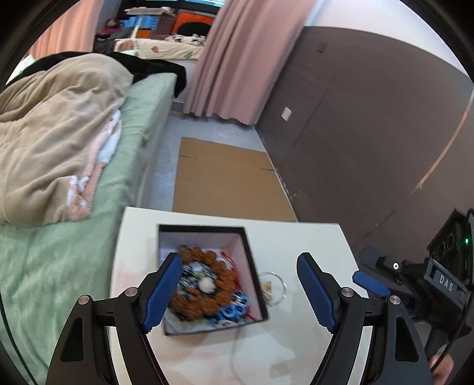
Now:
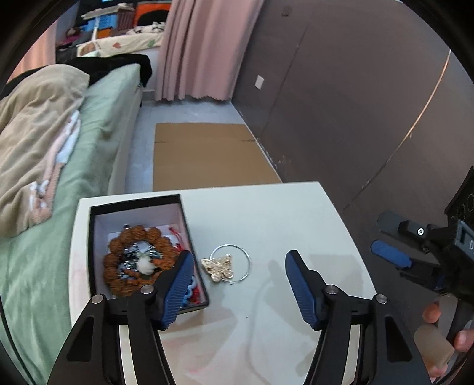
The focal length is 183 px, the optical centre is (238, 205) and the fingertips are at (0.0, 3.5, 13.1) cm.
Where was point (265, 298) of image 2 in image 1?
[296, 317]
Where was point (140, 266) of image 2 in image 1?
[203, 285]
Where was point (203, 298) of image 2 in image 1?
[259, 316]
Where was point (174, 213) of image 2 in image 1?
[230, 241]
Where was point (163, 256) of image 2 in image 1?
[220, 277]
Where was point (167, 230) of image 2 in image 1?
[219, 253]
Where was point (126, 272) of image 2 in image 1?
[187, 289]
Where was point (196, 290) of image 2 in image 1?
[248, 309]
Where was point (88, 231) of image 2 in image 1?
[155, 247]
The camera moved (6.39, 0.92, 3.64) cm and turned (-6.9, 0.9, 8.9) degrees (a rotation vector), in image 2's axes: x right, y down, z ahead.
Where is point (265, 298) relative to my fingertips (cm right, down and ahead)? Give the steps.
In image 1: (296, 317)
Lens distortion: too large to triangulate
Estimated depth ≈ 18.9 cm
Right of the camera ≈ 3.1 cm
Down from the camera ≈ 10.7 cm
Offset = (right, down, depth) - fingertips = (3.1, 10.7, 18.9) - (0.0, 3.5, 13.1) = (3.1, 7.2, 5.8) cm
Would the fingertips close on that exact spot? no
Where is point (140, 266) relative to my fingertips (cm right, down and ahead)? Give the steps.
In image 1: (203, 285)
Lens distortion: too large to triangulate
Estimated depth ≈ 14.5 cm
Right of the camera ≈ -9.1 cm
Down from the camera ≈ 5.6 cm
Offset = (right, down, depth) - fingertips = (-9.1, 5.6, 14.5) - (0.0, 3.5, 13.1) = (-9.1, 2.1, 1.4) cm
Would the fingertips close on that exact spot? no
